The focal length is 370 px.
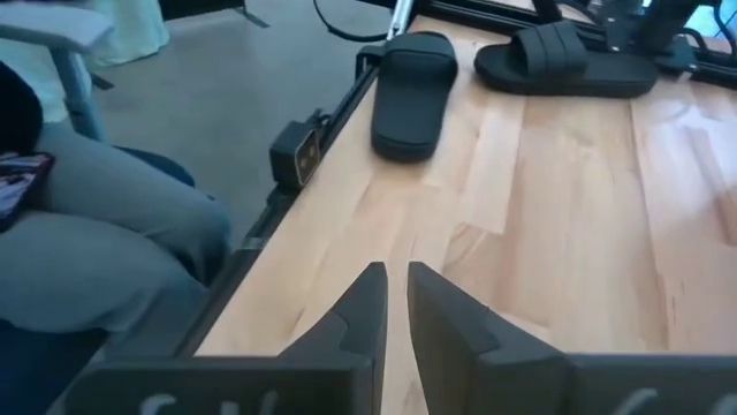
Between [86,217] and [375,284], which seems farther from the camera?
[86,217]

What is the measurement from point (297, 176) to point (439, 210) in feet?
0.448

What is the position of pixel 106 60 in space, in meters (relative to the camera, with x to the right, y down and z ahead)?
(-1.311, -0.760, 1.873)

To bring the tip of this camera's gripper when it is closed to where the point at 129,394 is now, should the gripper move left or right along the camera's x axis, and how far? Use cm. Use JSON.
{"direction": "left", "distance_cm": 3.3}

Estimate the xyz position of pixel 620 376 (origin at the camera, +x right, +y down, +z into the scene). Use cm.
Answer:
(2.4, 1.6, 3.5)

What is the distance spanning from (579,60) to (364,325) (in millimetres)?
519

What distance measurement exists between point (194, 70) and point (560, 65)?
1.902 meters

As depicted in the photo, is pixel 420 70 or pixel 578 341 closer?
pixel 578 341

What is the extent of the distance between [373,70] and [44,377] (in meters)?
0.618

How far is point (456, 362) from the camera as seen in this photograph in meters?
0.068

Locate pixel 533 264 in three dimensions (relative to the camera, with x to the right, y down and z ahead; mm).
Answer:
(147, 47, 327)

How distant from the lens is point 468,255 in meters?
0.328

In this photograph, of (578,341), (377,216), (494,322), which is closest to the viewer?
(494,322)

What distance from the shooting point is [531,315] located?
0.973ft

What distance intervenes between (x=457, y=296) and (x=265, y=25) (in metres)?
2.521

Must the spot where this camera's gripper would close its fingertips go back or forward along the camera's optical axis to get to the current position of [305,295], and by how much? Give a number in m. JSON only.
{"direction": "forward", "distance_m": 0.185}

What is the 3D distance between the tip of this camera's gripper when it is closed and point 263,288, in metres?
0.212

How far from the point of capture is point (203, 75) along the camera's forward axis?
1886mm

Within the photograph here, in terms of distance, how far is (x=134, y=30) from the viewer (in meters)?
1.896

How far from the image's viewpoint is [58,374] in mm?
521

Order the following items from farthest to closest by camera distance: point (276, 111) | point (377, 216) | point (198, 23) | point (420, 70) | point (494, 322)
point (198, 23) > point (276, 111) > point (420, 70) > point (377, 216) > point (494, 322)

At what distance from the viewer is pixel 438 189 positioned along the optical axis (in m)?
0.374

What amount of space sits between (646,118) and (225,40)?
2175mm

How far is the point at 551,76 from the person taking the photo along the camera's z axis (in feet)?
1.544

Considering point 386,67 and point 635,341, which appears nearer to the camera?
point 635,341

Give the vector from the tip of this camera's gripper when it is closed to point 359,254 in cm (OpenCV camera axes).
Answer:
(-1.5, 1.9, 21.2)

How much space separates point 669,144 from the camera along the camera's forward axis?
1.472 ft
